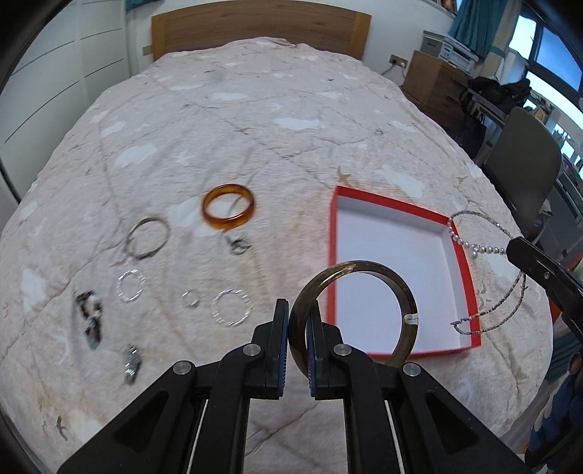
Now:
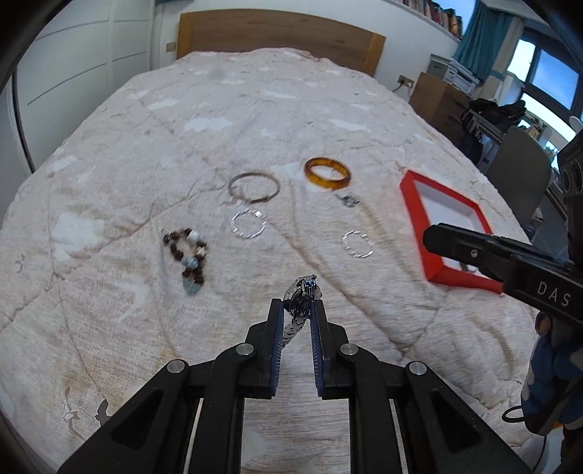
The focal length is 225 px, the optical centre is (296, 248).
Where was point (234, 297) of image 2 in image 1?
[119, 355]
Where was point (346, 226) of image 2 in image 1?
[222, 284]
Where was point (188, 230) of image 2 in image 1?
[91, 292]
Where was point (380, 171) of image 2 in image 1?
[306, 189]
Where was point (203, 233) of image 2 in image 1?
[100, 295]
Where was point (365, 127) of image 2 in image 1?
[320, 122]
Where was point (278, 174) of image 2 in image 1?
[171, 218]
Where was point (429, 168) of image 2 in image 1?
[395, 168]
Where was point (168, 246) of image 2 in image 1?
[80, 306]
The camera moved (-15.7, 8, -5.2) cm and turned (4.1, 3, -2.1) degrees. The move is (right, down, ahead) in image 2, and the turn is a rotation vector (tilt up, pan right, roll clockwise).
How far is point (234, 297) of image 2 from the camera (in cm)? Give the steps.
In image 1: (119, 355)
Lens distortion: too large to triangulate
Depth by eye ~ 20.4 cm
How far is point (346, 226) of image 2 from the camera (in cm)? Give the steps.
In image 1: (222, 284)
Lens distortion: small
Without the rotation = (222, 284) rotated by (-4.1, -3, 2.1) degrees = (206, 299)
Parallax in x = 206 - 346 = -140 px
Pixels from centre = 206 - 296 = -90 px
Depth = (focal length * move right - pixels from centre * move ahead) / parallax = (225 * (-15.7) - (-90) * (-5.2)) / (-140) = (-3532.5 - 468) / (-140) = -4000.5 / (-140) = 28.6 cm
